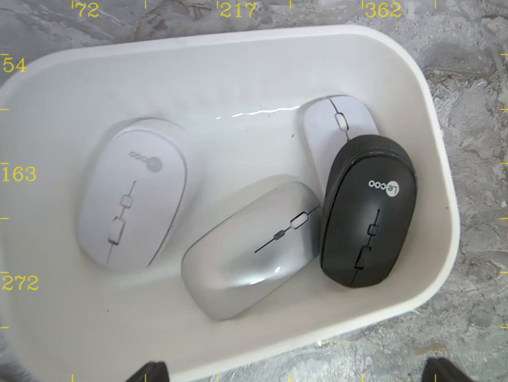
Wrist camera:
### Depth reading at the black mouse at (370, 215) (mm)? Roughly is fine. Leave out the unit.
155

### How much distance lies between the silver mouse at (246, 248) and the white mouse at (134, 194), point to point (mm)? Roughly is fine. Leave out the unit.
80

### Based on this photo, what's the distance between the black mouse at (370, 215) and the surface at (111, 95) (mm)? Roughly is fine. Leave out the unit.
174

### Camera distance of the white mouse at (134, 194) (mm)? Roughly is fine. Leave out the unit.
187

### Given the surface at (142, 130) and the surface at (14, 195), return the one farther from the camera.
surface at (142, 130)

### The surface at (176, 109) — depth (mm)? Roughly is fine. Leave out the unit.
217

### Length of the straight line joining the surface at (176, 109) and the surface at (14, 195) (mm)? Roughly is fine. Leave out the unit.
105

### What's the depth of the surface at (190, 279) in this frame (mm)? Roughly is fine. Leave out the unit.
199

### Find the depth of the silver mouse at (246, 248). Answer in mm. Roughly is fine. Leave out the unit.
198

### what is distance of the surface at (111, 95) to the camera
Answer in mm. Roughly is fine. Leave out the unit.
189

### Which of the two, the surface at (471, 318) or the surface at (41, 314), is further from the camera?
surface at (471, 318)

